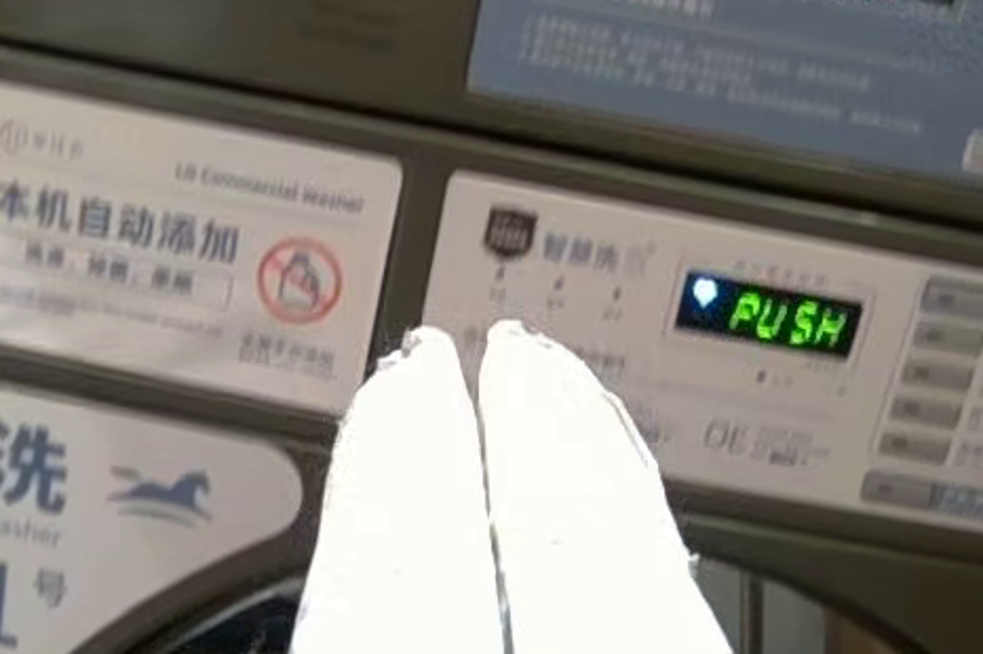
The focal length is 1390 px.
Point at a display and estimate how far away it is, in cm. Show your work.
Position in the image: (781, 317)
Opposite edges: (679, 299), (858, 330)
Apparent span = √((858 - 679)² + (330 - 299)²) = 182 px
True span ≈ 7.1 cm
Depth = focal length × true span / apparent span = 1390 × 7.1 / 182 = 54.2 cm
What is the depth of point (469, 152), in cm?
52.1
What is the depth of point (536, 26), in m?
0.502
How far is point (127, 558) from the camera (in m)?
0.590
